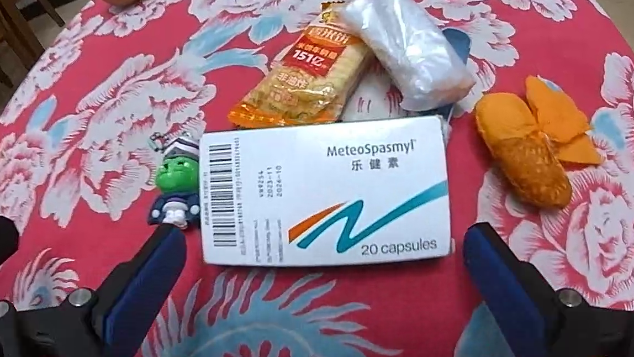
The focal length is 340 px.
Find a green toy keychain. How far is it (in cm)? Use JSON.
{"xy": [179, 188], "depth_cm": 13.5}
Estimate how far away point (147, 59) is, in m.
0.220
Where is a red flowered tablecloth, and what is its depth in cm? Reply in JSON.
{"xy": [267, 353], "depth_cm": 10.4}
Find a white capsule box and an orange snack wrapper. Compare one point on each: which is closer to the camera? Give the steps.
White capsule box: pixel (328, 190), depth ≈ 11.2 cm
Orange snack wrapper: pixel (303, 83), depth ≈ 15.7 cm
Compare the depths: 11.2 < 15.7
Closer to the camera: white capsule box
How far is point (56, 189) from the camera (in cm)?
15.8
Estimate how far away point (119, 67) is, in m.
0.221
